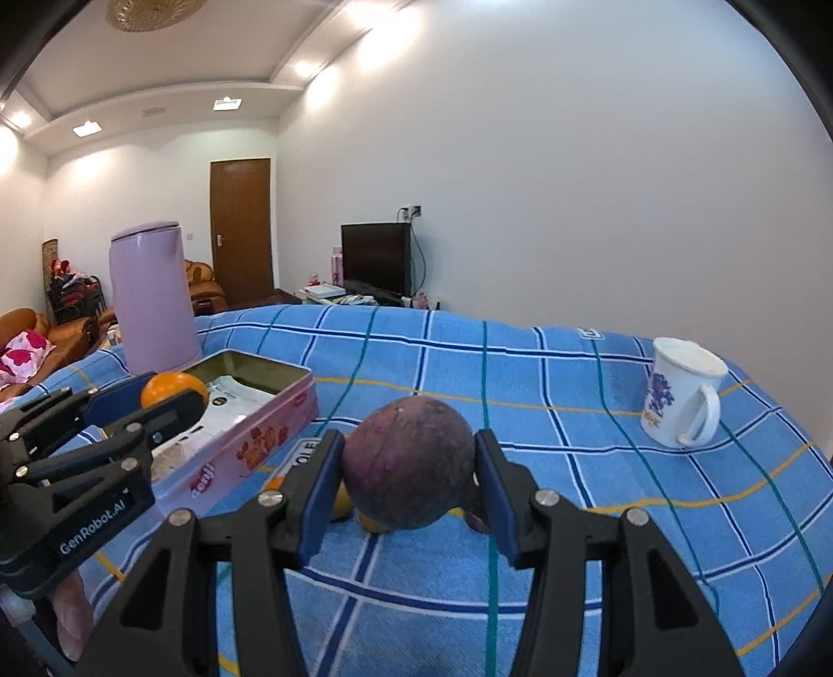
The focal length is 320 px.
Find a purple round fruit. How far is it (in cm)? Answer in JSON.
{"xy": [409, 459], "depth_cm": 9.3}
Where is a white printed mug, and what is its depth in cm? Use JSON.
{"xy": [672, 426], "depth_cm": 23.9}
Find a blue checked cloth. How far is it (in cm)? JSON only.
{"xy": [420, 581], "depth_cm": 15.1}
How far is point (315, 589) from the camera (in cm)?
14.1
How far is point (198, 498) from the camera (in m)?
0.18
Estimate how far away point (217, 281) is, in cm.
375.6
